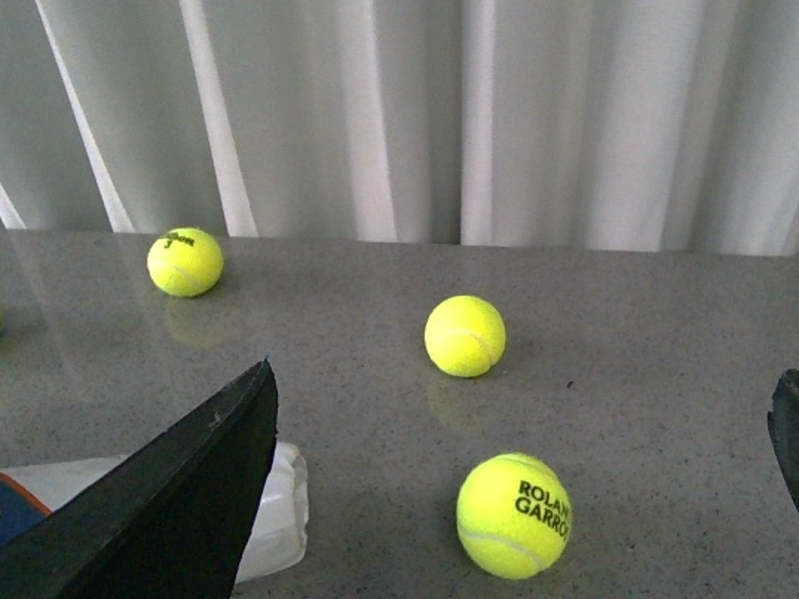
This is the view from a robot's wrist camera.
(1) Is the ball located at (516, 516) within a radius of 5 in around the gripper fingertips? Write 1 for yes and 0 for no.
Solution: 0
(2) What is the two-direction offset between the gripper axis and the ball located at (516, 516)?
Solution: right 0.8 in, down 8.8 in
